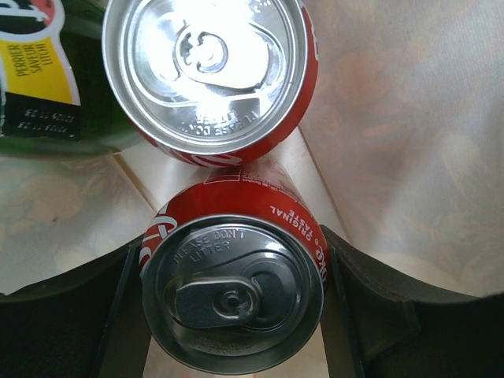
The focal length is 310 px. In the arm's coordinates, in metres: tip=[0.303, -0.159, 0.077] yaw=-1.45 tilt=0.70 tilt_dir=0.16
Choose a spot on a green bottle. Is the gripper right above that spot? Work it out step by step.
Green bottle: at (60, 112)
Where the gripper would land: (240, 231)
Error right in the image ≈ -0.052 m
Error up in the image ≈ 0.054 m
Image right, in the arm's axes = (cos(yaw), sin(yaw)) = (cos(-1.45), sin(-1.45)) = (0.121, -0.993)
Image up, in the arm's axes = (-sin(yaw), cos(yaw)) = (0.993, 0.121)
Move = error right · image right + error up · image up = -0.052 · (0.121, -0.993) + 0.054 · (0.993, 0.121) = (0.047, 0.058) m
New position = tip + move = (0.303, -0.159) + (0.047, 0.058) = (0.350, -0.101) m
Length of the move = √(0.047² + 0.058²) = 0.075 m
Lined up (within 0.02 m)? 0.075 ≥ 0.02, so no
